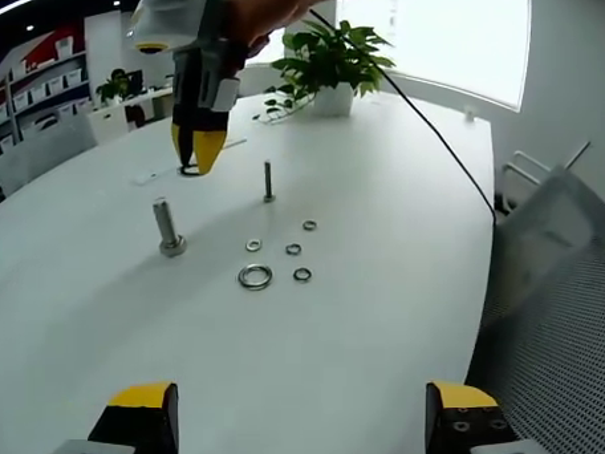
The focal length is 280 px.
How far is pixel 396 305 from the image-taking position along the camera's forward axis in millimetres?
246

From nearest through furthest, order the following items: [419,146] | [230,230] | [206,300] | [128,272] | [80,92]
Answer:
[206,300]
[128,272]
[230,230]
[419,146]
[80,92]

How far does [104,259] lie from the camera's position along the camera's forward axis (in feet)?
0.959

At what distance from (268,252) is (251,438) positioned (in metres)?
0.196

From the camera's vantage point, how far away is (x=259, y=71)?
119.50 inches

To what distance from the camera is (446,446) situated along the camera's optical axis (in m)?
0.060

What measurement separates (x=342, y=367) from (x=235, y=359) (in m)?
0.084

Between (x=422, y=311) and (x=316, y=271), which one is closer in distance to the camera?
(x=422, y=311)

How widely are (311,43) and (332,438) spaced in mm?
1025

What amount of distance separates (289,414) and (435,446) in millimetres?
121

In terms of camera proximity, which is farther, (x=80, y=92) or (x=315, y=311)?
(x=80, y=92)

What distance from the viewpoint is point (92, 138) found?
80.4 cm

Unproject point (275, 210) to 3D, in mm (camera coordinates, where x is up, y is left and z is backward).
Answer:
(23, 37, -384)

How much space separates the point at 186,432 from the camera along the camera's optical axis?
0.141 metres

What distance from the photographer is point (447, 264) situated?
0.298 m

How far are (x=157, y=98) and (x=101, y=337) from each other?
3093 mm

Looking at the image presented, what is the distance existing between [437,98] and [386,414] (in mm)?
2529

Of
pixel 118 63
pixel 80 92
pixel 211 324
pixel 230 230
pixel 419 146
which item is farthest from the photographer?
pixel 118 63

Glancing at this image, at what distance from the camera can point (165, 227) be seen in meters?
0.283

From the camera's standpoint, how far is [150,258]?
295mm

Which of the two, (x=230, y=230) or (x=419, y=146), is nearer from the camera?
(x=230, y=230)

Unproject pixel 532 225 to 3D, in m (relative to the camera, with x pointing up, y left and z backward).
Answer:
(0.016, -0.309, -0.285)

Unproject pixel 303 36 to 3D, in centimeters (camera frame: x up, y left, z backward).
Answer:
(66.1, -0.8, -80.9)
